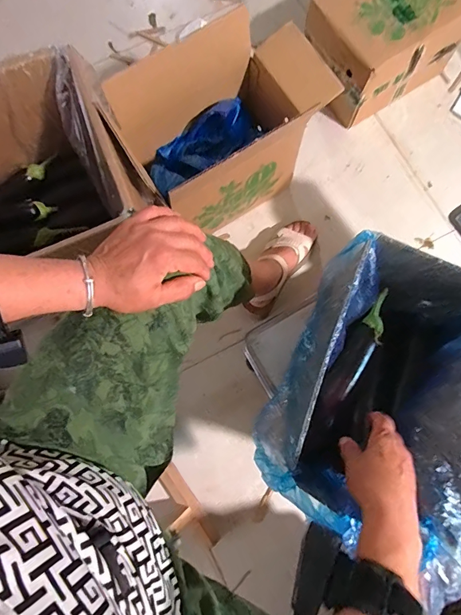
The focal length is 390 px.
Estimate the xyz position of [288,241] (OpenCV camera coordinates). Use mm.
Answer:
(132, -150, 871)

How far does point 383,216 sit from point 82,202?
73.8 centimetres

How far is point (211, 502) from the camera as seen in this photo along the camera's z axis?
2.566ft

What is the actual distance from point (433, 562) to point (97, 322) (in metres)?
0.422

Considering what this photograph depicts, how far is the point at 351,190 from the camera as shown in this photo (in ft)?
3.225

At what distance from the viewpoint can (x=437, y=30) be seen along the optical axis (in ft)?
2.735

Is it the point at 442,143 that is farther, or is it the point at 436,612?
the point at 442,143

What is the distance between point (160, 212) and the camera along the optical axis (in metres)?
0.421

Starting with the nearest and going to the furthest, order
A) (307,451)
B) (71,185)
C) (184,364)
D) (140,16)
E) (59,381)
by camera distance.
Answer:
(59,381), (307,451), (184,364), (71,185), (140,16)

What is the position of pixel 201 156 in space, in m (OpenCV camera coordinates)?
(-0.065, -0.344, 0.886)

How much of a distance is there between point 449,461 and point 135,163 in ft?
2.667

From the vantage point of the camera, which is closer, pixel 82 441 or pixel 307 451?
pixel 82 441

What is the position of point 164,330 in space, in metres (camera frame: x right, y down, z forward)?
(-0.073, 0.026, 0.428)

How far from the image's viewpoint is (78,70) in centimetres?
74.8

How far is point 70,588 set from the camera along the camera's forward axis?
0.210 metres

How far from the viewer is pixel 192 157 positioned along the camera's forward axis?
88.0 centimetres

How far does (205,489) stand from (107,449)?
0.439 metres

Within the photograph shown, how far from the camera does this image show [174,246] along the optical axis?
39.6 centimetres

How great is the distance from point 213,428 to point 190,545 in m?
0.226

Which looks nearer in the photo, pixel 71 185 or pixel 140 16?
pixel 71 185

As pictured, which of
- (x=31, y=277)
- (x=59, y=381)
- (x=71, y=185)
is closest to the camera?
(x=31, y=277)

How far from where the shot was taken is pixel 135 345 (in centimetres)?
41.6

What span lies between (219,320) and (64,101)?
1.768 feet
